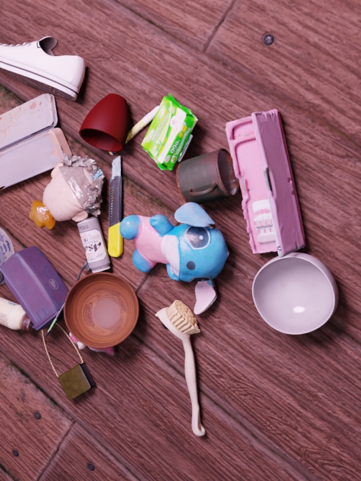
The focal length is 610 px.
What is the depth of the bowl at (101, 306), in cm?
121.0
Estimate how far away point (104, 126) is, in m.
1.099
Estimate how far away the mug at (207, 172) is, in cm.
104.1
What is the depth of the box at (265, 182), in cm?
99.1
